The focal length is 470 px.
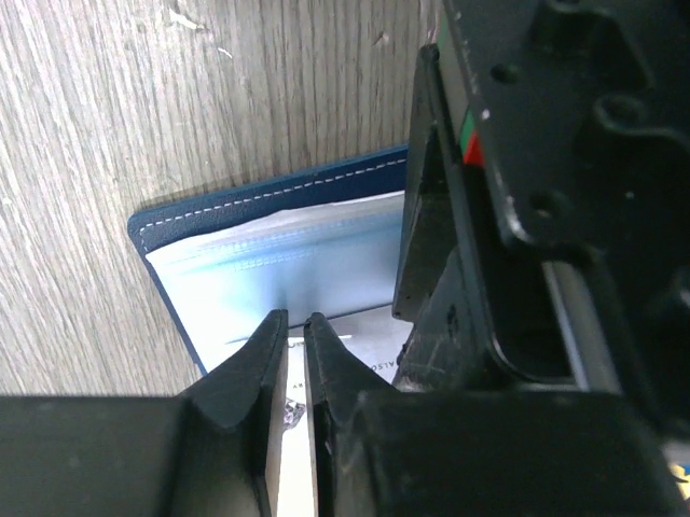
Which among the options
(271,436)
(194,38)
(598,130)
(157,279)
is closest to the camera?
(598,130)

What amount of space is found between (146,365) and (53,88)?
94 millimetres

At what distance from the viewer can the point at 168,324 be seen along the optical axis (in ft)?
0.500

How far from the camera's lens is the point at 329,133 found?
13.1 cm

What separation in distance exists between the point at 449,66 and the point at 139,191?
0.093 meters

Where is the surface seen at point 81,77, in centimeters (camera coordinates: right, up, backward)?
(-6.7, 4.7, -11.3)

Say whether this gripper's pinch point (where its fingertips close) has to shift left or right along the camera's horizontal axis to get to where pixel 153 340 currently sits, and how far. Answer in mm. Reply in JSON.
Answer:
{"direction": "left", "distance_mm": 49}

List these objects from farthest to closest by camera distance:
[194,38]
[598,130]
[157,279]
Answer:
[157,279]
[194,38]
[598,130]

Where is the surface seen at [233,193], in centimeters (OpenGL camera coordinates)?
(-3.2, 1.9, -13.2)

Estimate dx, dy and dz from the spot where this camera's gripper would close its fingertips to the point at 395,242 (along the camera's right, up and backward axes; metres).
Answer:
(0.032, 0.025, -0.001)

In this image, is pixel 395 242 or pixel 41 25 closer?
pixel 41 25

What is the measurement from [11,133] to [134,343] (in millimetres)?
75

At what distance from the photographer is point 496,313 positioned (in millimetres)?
56

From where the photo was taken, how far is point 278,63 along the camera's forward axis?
12.0 cm

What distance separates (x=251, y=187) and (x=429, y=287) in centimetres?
5.7

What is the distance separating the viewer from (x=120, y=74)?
0.115 meters

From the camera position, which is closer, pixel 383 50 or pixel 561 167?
pixel 561 167

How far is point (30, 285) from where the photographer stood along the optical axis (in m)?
0.138

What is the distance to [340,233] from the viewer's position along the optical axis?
14.4 cm

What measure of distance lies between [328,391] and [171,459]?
50mm

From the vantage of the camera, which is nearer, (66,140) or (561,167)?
(561,167)

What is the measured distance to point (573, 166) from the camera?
2.05 inches

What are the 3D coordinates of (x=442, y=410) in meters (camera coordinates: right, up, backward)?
(0.007, -0.011, -0.034)

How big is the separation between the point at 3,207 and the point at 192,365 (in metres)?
0.078

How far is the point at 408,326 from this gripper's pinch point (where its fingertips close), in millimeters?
43

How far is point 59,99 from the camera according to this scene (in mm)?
115

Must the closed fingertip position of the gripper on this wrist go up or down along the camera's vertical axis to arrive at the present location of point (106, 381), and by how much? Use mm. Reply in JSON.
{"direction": "down", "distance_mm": 24}
